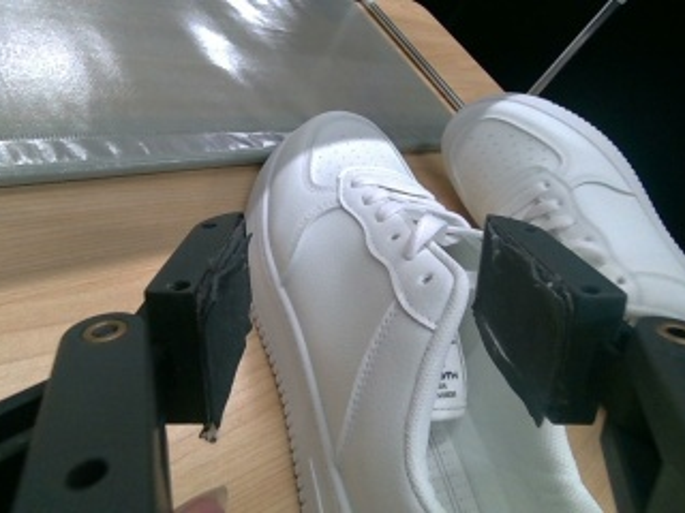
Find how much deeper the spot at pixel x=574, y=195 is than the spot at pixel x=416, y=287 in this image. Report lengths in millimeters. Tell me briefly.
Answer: It's 142 mm deeper.
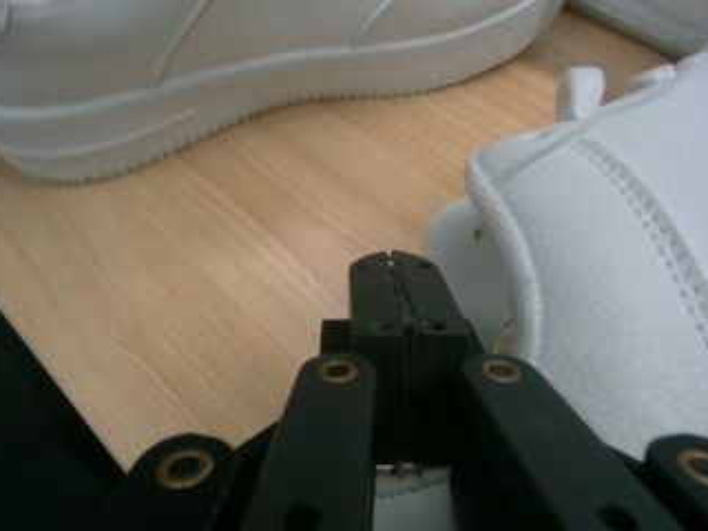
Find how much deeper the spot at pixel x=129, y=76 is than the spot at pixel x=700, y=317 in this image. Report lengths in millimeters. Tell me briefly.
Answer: It's 88 mm deeper.
